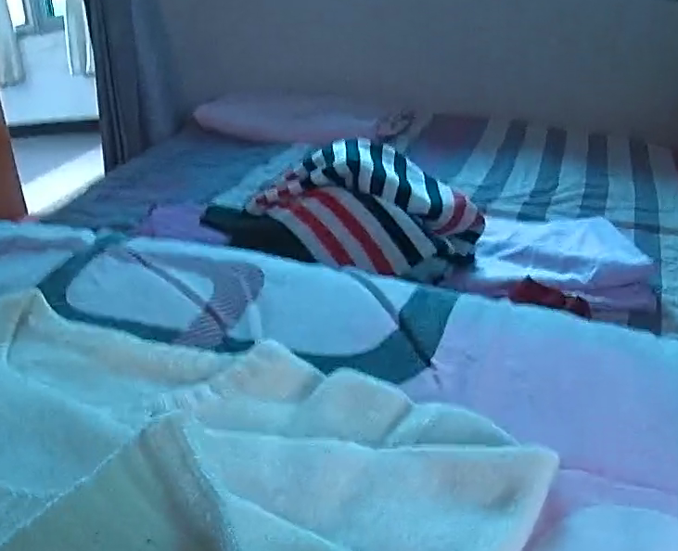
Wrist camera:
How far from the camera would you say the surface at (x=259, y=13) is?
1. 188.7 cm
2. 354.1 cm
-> 1.
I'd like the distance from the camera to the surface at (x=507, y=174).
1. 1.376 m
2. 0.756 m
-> 1.
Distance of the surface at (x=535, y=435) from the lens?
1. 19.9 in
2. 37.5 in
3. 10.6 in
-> 3.
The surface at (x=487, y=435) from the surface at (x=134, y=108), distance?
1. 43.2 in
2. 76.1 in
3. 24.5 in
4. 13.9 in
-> 2.
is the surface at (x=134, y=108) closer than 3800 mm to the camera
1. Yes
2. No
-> 1.
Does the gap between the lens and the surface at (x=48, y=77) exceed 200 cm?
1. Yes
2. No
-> 1.
